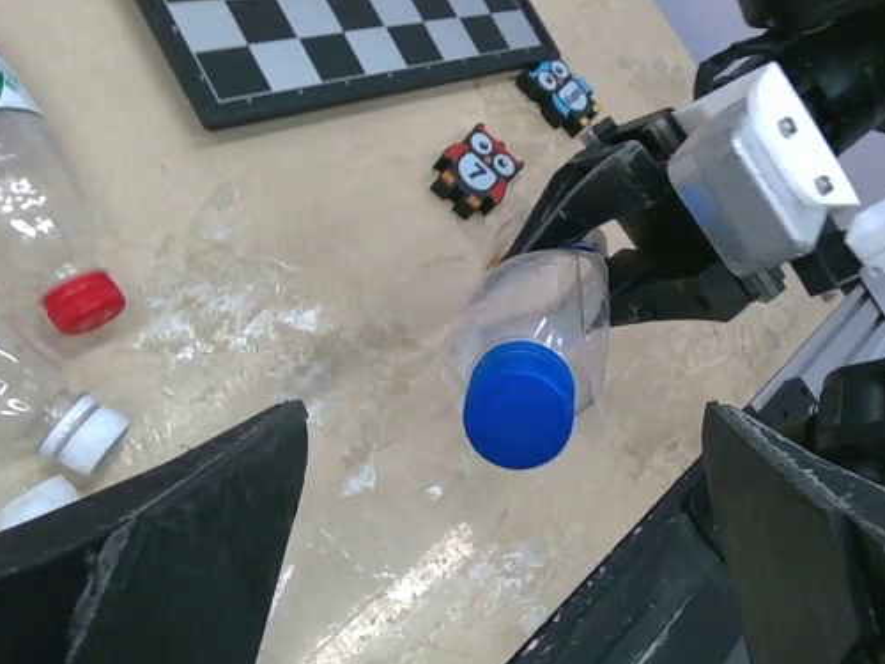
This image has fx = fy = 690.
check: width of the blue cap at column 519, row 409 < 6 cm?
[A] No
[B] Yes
[B] Yes
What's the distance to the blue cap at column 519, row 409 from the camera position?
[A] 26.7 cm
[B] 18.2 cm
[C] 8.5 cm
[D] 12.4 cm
[B] 18.2 cm
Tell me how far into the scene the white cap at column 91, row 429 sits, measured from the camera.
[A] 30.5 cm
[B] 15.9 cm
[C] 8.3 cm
[A] 30.5 cm
